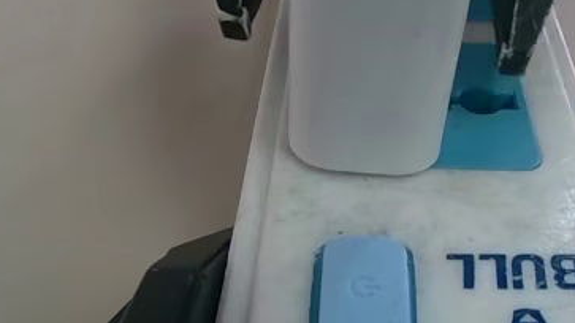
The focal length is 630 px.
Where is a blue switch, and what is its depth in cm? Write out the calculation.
Pixel: (361, 306)
Edges: (311, 309), (415, 309)
Size in the image = 415 - 311 = 104 px
Actual size ~ 1.3 cm
Depth = focal length * actual size / size in the image = 630 * 1.3 / 104 = 7.9 cm
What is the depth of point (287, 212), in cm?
9.1
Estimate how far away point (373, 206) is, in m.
0.091
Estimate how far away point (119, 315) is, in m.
0.076
